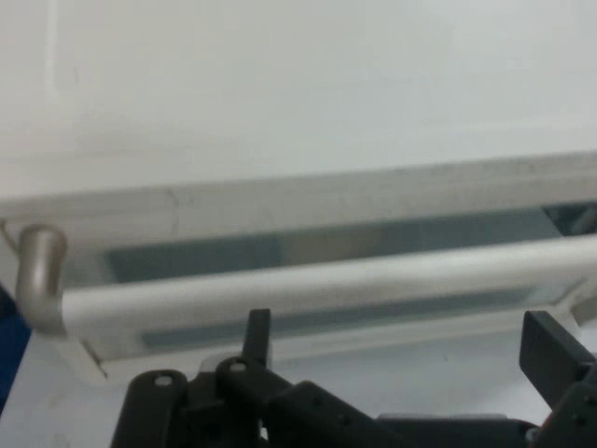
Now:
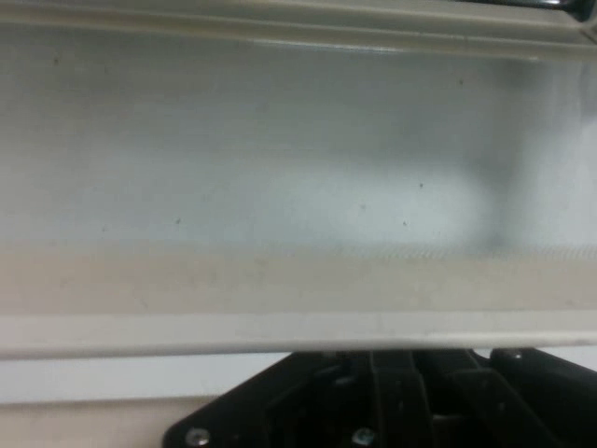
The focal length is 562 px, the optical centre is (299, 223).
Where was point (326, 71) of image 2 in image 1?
[357, 363]
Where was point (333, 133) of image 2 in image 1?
[370, 411]
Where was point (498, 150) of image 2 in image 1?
[486, 404]
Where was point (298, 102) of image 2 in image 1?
[342, 391]
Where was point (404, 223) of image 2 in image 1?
out of view
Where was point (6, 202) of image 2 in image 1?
out of view
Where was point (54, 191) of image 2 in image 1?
out of view
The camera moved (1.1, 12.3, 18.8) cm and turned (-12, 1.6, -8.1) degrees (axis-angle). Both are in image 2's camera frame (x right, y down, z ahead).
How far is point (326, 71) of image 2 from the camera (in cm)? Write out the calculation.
In image 1: (357, 363)
Lens distortion: small
Without the rotation = (357, 363) rotated by (12, -1.6, 8.1) degrees = (328, 248)
Parallax in y = 248 - 71 = 177 px
Pixels from centre = 248 - 223 = 25 px
Depth = (focal length * move down - pixels from centre * move ahead) / parallax = (562 * 12.3 - 25 * 18.8) / 177 = (6912.6 - 470) / 177 = 6442.6 / 177 = 36.4 cm
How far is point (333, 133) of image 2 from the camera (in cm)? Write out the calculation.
In image 1: (370, 411)
Lens distortion: small
Without the rotation = (370, 411) rotated by (12, -1.6, 8.1) degrees = (333, 294)
Parallax in y = 294 - 133 = 161 px
Pixels from centre = 294 - 223 = 71 px
Depth = (focal length * move down - pixels from centre * move ahead) / parallax = (562 * 12.3 - 71 * 18.8) / 161 = (6912.6 - 1334.8) / 161 = 5577.8 / 161 = 34.6 cm
